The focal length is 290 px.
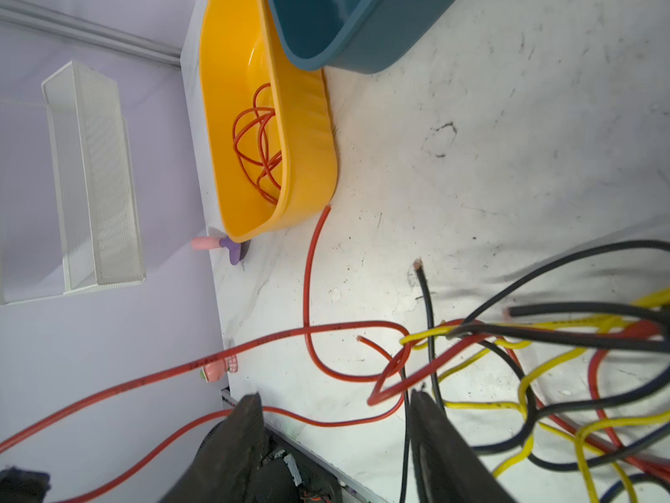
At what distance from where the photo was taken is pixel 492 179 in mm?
164

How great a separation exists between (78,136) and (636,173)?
0.730m

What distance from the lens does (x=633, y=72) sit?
11.8 cm

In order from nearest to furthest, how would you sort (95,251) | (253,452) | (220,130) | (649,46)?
(253,452) < (649,46) < (220,130) < (95,251)

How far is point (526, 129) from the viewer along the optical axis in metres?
0.149

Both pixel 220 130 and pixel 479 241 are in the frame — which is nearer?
pixel 479 241

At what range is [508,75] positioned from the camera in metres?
0.152

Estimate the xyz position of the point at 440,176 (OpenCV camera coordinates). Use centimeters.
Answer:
(7.0, -4.7, 18.9)

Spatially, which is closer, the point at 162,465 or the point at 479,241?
the point at 479,241

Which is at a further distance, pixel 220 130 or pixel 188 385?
pixel 188 385

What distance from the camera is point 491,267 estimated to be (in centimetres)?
17.1

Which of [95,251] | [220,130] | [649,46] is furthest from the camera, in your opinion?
[95,251]

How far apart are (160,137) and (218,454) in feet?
2.354

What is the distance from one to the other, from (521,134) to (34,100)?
0.761m

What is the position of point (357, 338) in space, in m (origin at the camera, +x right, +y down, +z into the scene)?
(0.021, 0.075, 0.266)

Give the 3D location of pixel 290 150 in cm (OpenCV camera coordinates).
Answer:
(-3.4, -7.2, 21.6)

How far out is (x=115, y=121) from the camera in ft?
1.529

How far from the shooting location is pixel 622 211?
126 mm

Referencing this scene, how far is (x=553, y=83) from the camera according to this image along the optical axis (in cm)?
13.8

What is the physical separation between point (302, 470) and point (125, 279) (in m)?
0.364

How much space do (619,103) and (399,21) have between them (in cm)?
11.3

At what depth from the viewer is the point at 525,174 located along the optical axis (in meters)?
0.152

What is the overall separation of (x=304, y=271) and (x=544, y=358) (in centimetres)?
23.0
